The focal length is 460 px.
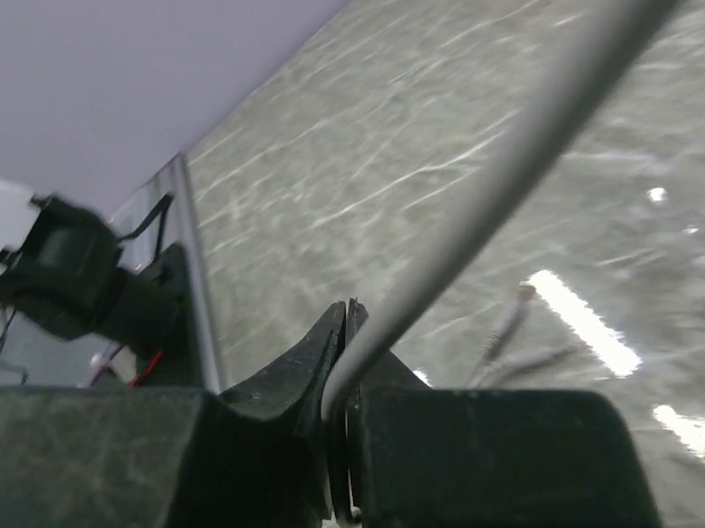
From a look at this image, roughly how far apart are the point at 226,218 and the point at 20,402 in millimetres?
459

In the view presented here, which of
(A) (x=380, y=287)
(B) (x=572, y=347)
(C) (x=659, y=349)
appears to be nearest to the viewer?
(C) (x=659, y=349)

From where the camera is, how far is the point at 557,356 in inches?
8.81

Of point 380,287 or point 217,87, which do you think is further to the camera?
point 217,87

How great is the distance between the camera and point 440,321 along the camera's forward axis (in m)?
0.272

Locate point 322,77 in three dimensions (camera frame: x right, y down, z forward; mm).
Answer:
(-34, -211, 511)

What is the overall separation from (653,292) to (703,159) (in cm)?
8.0

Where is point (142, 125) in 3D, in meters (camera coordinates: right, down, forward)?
(-0.275, -0.182, 0.594)

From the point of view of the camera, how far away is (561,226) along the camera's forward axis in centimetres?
25.7

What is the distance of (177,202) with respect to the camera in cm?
56.2

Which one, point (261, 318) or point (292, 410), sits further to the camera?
point (261, 318)

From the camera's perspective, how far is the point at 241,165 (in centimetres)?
51.5

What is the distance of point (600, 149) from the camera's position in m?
0.266

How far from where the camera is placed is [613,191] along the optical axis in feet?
0.816

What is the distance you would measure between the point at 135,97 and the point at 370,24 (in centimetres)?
30.8

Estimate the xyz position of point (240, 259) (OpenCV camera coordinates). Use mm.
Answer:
(-104, -4, 424)

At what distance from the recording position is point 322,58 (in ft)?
1.753

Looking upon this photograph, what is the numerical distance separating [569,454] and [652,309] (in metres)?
0.220

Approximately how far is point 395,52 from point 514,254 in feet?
0.928

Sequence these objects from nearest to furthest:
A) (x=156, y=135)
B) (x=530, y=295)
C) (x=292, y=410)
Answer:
(x=292, y=410), (x=530, y=295), (x=156, y=135)

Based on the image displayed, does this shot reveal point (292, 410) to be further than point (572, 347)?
No

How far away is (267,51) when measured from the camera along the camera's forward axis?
0.588 metres

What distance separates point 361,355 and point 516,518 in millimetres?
60
